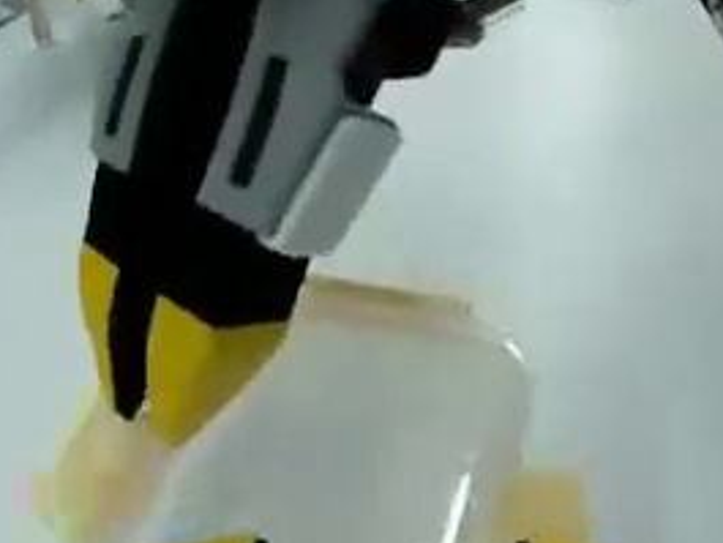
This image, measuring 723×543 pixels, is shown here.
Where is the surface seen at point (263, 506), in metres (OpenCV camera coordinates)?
(-0.041, 0.096, 0.221)

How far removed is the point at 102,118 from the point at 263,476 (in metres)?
0.159

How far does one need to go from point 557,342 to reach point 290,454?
0.136 metres

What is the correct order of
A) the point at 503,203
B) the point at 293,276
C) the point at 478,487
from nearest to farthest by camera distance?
the point at 293,276
the point at 478,487
the point at 503,203

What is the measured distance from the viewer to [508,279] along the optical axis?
298 millimetres

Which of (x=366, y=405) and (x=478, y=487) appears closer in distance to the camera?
(x=478, y=487)

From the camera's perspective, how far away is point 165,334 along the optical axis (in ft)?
0.423

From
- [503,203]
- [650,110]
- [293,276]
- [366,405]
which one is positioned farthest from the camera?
[650,110]

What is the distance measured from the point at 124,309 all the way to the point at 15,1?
144.4cm

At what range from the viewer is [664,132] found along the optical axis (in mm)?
394

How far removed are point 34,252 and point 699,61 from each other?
2.037 ft

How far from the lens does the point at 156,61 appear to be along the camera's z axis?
126 millimetres

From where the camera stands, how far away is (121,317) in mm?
141

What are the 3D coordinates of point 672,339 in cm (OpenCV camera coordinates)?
(15.6, 3.4, 25.9)

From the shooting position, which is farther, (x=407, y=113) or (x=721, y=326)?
(x=407, y=113)

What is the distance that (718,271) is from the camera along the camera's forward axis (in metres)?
0.287

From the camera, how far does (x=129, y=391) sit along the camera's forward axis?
0.481ft

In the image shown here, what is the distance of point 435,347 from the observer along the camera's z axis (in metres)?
0.272

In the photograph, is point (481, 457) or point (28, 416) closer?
point (481, 457)

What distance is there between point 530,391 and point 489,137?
0.214 m

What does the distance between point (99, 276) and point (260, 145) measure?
6.3 centimetres

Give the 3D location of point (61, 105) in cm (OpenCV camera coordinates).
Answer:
(-32.2, -17.6, 53.8)

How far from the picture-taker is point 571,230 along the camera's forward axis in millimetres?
322
